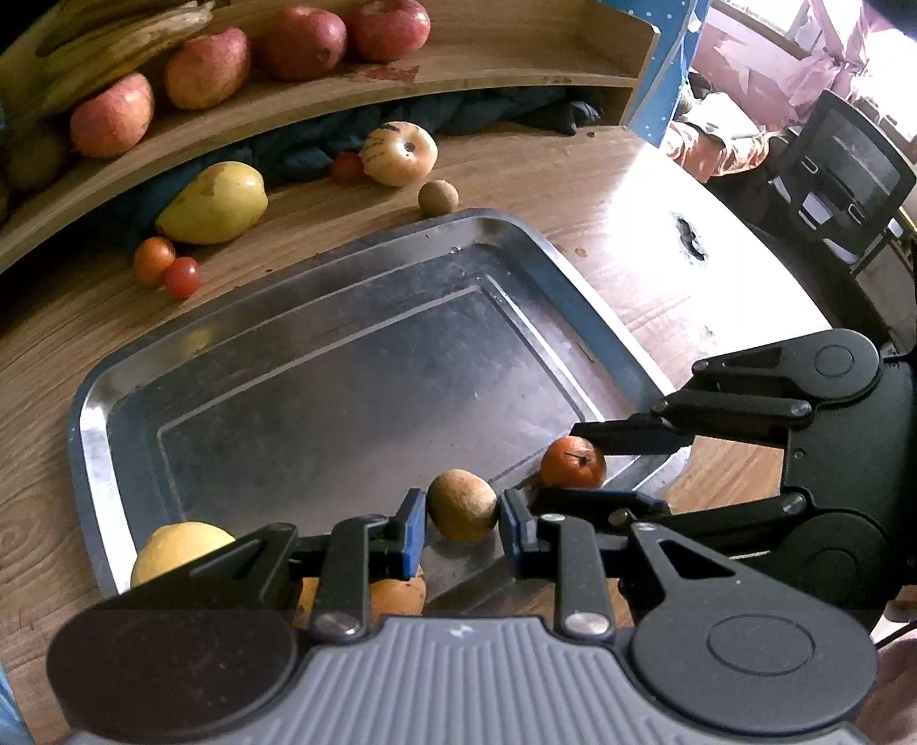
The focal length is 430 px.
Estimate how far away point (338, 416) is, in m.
0.196
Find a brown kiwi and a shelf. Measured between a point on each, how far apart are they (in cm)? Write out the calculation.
Brown kiwi: at (463, 504), depth: about 14.8 cm
Shelf: at (488, 58), depth: about 28.7 cm
Gap in the image plane: about 33.9 cm
Depth gap = 28.7 - 14.8 = 13.9 cm
Total distance = sqrt(gap in the image plane^2 + depth gap^2) = sqrt(33.9^2 + 13.9^2) = 36.6 cm
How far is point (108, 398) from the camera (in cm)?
17.1
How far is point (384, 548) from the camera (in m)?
0.104
